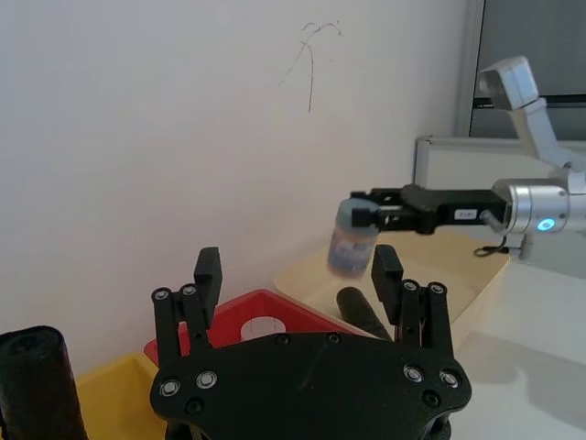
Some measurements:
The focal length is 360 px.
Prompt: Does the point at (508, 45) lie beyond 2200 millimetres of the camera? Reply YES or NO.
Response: NO

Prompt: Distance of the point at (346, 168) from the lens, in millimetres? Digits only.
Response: 769

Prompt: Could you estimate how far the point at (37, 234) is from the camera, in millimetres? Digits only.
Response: 354

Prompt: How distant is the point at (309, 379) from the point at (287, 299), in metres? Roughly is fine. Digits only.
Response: 0.43

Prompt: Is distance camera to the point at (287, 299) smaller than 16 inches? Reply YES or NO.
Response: NO

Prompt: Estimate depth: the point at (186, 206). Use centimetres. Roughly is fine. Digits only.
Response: 49

